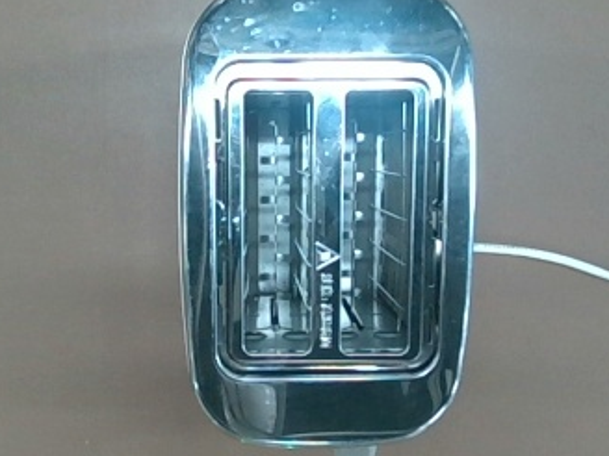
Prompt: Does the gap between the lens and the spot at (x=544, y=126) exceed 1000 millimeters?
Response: No

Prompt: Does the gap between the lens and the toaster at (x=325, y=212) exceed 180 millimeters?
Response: Yes

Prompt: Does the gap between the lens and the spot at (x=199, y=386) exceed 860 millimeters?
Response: No

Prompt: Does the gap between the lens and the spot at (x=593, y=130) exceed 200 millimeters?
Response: Yes

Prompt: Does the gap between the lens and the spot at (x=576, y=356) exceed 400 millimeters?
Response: Yes

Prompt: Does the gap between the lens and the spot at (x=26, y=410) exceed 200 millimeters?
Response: Yes

